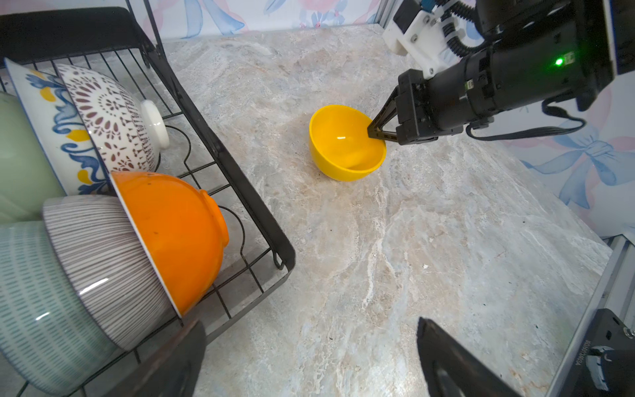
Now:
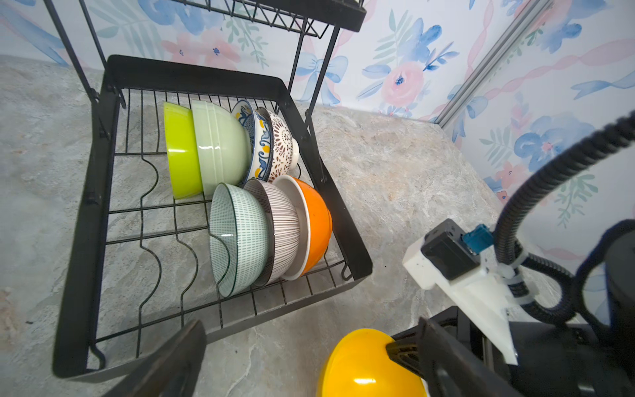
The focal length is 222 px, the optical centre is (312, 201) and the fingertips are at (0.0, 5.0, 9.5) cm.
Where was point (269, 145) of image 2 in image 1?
[82, 127]
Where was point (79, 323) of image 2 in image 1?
out of view
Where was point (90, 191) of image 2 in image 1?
out of view
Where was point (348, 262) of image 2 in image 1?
[274, 248]
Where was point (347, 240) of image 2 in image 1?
[264, 222]
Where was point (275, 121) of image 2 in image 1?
[76, 83]
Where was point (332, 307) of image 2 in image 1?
[268, 310]
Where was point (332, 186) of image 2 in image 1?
[227, 154]
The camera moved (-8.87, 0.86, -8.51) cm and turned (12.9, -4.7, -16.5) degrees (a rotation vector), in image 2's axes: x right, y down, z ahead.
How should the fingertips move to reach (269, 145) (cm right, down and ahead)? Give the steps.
Match in image 1: (82, 127)
Lens distortion: small
Corrected for the turn = (82, 127) rotated by (-12.9, 4.7, 16.5) degrees = (150, 132)
Parallax in x = 150 − 269 = -119 px
Pixels from centre = 150 − 312 = -162 px
Depth = (focal length × move right − pixels from centre × move ahead) / parallax = (222 × (-8.87) − (-162) × (-8.51)) / (-119) = (-1969.14 − 1378.62) / (-119) = -3347.76 / (-119) = 28.1 cm
Right of the camera ≈ -5.5 cm
Down from the camera ≈ -6.7 cm
Offset = (right, down, depth) − fingertips = (-5.5, -6.7, 28.1) − (0.0, 5.0, 9.5) = (-5.5, -11.7, 18.6) cm
Is that point where the fingertips would close? no
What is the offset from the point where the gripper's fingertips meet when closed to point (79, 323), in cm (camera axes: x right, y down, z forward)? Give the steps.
Match in image 1: out of view, so can't triangulate
Estimated depth ≈ 17.8 cm
Right of the camera ≈ -18.8 cm
Down from the camera ≈ 9.2 cm
Offset = (right, down, depth) − fingertips = (-18.8, 9.2, 17.8) − (0.0, 5.0, 9.5) = (-18.8, 4.2, 8.3) cm
Is that point where the fingertips would close? no
